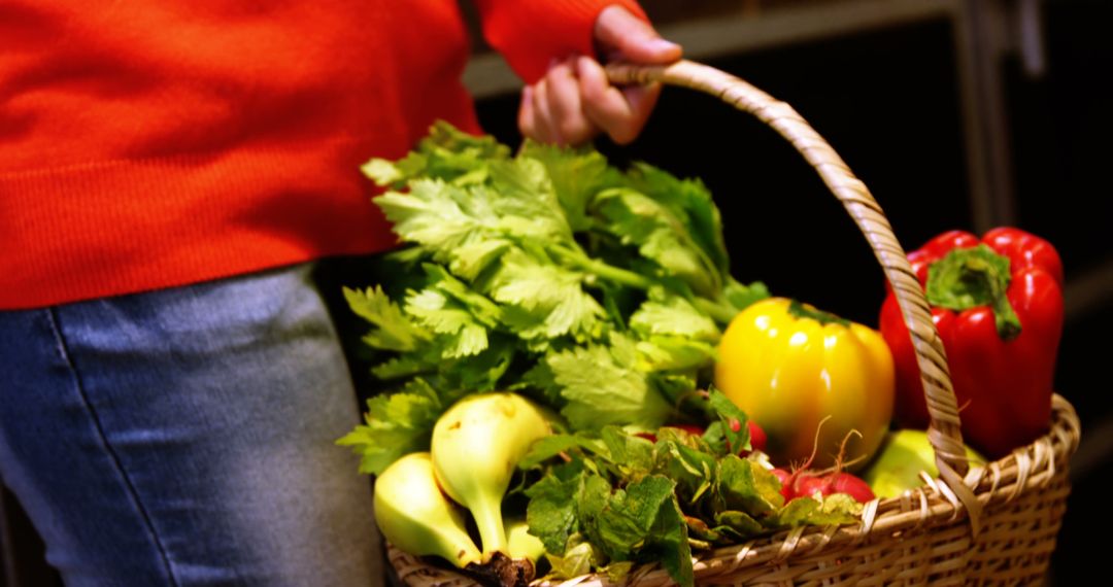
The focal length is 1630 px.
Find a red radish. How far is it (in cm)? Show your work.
Pixel: (822, 481)
Edge pixels: (777, 478), (868, 485)
Span in the image = √((868 − 777)² + (485 − 478)²) = 91 px
Physical span ≈ 4.4 cm
Depth = focal length × physical span ÷ span in the image = 1630 × 4.4 ÷ 91 = 78.8 cm
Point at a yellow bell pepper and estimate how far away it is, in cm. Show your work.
Pixel: (808, 380)
Edge pixels: (728, 324), (884, 436)
Span in the image = √((884 − 728)² + (436 − 324)²) = 192 px
Physical span ≈ 9.7 cm
Depth = focal length × physical span ÷ span in the image = 1630 × 9.7 ÷ 192 = 82.3 cm
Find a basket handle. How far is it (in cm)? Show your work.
Pixel: (874, 234)
Edge pixels: (683, 60), (977, 530)
Span in the image = √((977 − 683)² + (530 − 60)²) = 554 px
Physical span ≈ 25.9 cm
Depth = focal length × physical span ÷ span in the image = 1630 × 25.9 ÷ 554 = 76.2 cm
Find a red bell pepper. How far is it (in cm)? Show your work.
Pixel: (985, 335)
Edge pixels: (985, 452), (987, 233)
Span in the image = √((987 − 985)² + (452 − 233)²) = 219 px
Physical span ≈ 11.4 cm
Depth = focal length × physical span ÷ span in the image = 1630 × 11.4 ÷ 219 = 84.8 cm
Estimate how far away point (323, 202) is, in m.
0.851
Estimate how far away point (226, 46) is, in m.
0.812
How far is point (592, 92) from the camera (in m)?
0.907
